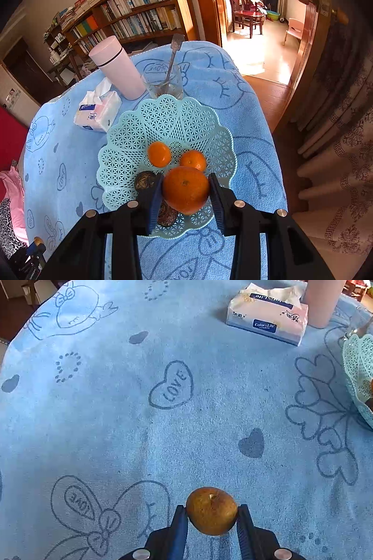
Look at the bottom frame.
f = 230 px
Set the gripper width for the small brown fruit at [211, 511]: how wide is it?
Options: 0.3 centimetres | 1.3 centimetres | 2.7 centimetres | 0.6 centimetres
2.7 centimetres
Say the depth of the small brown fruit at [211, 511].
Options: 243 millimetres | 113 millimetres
113 millimetres
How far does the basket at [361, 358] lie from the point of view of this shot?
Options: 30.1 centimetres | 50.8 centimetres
30.1 centimetres
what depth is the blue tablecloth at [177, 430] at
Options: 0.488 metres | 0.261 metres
0.261 metres
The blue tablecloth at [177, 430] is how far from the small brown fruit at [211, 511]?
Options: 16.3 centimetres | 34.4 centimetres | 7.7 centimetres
16.3 centimetres
